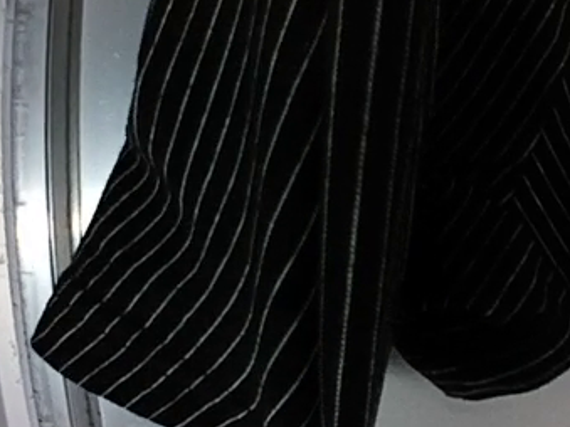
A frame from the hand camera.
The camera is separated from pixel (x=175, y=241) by 13 cm.
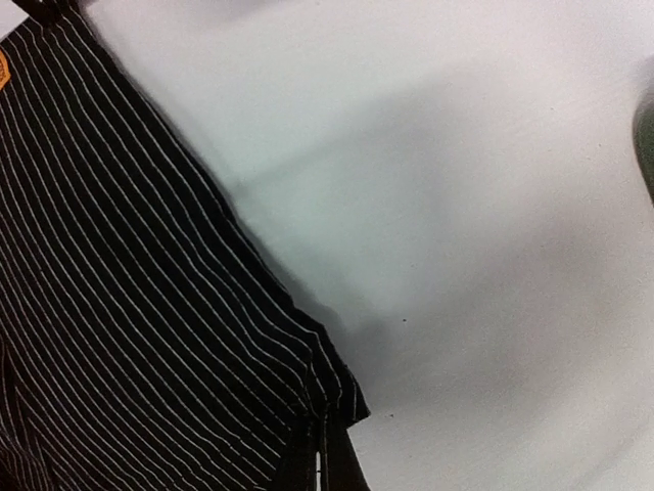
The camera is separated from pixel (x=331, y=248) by 11 cm.
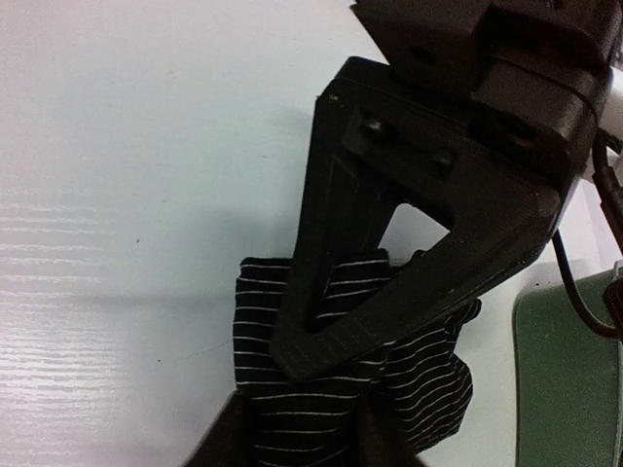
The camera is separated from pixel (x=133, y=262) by 11 cm.
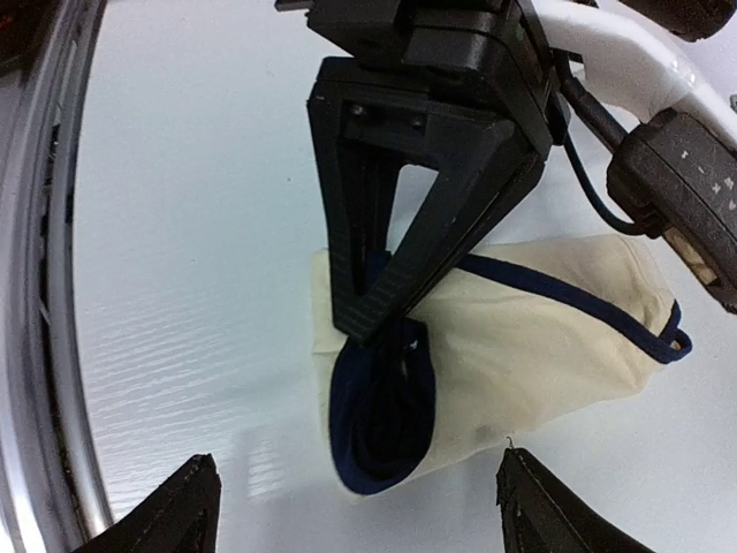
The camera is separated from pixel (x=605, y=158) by 22 cm.
